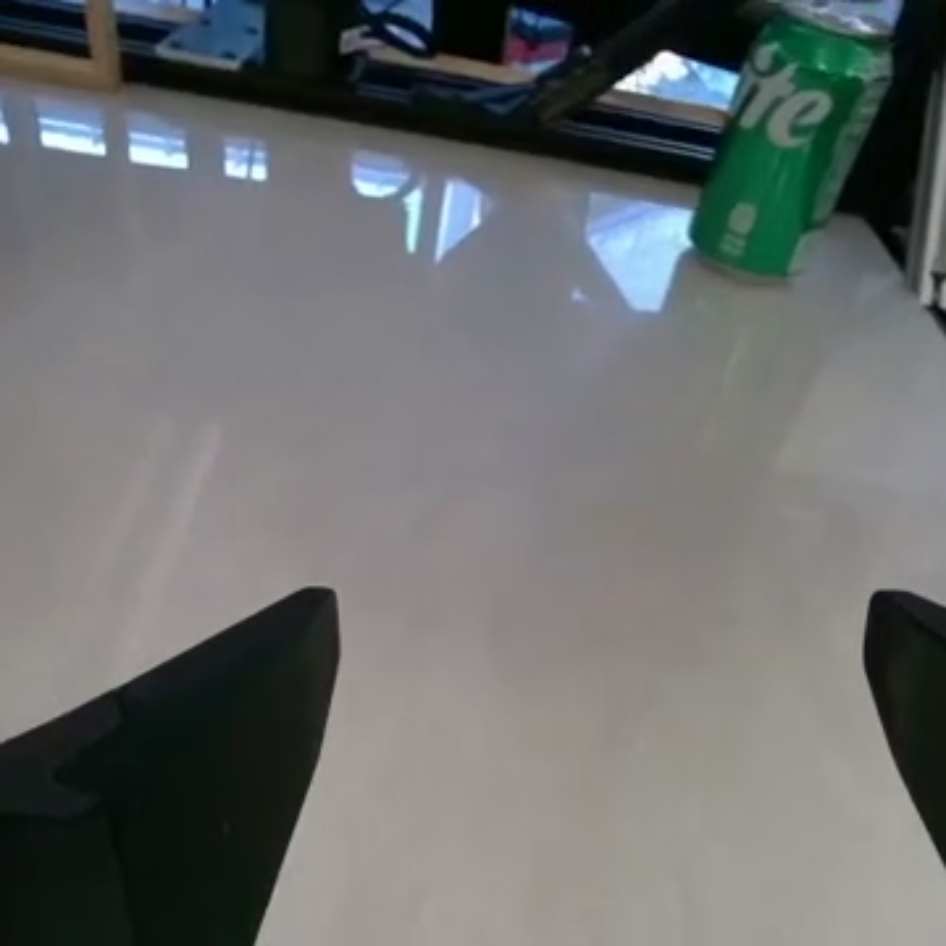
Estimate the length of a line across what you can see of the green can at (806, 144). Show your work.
Actual size ≈ 6.4 cm
Edge pixels: (732, 111), (849, 164)
Apparent size = √((849 − 732)² + (164 − 111)²) = 128 px
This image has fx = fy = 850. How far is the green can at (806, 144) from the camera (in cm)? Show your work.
Distance from the camera = focal length × actual size / apparent size = 850 × 6.4 / 128 = 42.5 cm
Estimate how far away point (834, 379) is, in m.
0.395
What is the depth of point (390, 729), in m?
0.223
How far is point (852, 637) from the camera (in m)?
0.278
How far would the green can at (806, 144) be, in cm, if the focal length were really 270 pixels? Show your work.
Distance from the camera = focal length × actual size / apparent size = 270 × 6.4 / 128 = 13.5 cm
